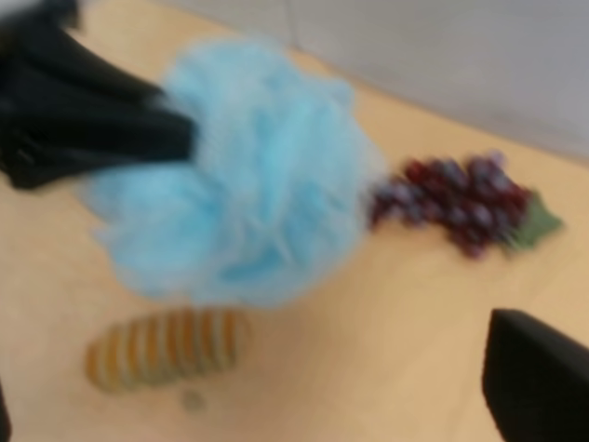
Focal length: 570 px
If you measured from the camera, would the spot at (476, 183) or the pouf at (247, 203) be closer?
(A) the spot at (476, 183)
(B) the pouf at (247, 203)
B

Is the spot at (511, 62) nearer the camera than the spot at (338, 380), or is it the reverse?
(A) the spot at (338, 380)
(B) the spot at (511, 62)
A

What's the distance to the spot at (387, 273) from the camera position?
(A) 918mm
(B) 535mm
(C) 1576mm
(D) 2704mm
B

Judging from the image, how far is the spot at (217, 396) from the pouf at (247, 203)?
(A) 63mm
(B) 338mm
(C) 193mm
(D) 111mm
B

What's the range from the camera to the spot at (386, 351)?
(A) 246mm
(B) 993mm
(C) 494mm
C

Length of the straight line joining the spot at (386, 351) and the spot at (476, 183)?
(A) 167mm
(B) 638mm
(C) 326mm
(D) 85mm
A

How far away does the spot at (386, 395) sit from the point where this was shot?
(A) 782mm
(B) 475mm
B

